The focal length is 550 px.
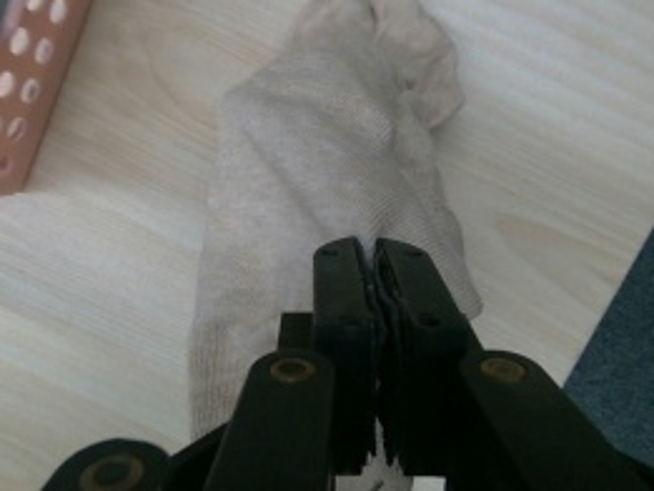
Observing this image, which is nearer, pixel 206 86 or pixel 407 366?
pixel 407 366

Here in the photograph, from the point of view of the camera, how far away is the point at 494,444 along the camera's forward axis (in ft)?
0.202

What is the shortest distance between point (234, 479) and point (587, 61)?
214mm

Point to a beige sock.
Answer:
[329, 139]

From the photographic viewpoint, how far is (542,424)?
6.2 cm

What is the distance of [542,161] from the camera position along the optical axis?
0.712ft

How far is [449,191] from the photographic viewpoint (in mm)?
219

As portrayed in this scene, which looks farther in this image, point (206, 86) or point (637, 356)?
point (637, 356)

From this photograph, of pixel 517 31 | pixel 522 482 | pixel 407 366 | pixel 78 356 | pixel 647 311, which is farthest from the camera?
pixel 647 311

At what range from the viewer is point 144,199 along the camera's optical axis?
22.3 centimetres

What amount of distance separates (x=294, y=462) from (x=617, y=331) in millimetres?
983

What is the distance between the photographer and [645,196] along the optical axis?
8.57 inches

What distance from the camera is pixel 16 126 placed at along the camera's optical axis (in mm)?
198

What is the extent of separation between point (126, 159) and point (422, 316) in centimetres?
17.5

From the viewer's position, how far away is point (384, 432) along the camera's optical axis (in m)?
0.088

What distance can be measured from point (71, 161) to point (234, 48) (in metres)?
0.081

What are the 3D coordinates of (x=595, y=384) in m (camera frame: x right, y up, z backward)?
(0.453, -0.236, -0.921)

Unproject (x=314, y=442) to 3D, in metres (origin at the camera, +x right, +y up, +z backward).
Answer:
(-0.001, -0.022, -0.060)
